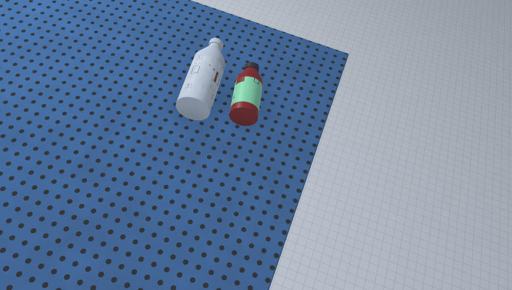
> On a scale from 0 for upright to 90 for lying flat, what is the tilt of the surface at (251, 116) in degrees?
0°
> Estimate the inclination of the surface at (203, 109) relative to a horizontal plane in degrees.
90°
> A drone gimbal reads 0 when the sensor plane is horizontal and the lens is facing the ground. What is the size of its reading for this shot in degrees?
35°
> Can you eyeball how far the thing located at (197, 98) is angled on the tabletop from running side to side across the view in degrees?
79°
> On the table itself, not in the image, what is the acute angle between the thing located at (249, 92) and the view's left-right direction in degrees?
83°
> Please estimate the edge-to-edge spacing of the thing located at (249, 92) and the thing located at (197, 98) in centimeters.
2.9cm
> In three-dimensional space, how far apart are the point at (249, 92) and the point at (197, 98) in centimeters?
10.2cm
